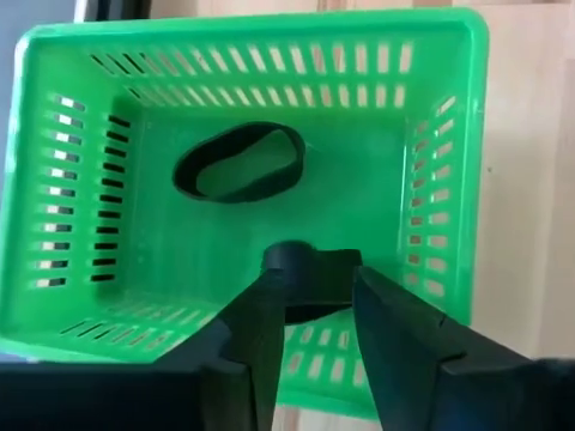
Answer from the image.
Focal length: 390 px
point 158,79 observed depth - 6 in.
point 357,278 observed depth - 4 in.
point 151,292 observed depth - 7 in.
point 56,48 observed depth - 5 in.
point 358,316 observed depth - 4 in.
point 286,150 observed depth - 6 in.
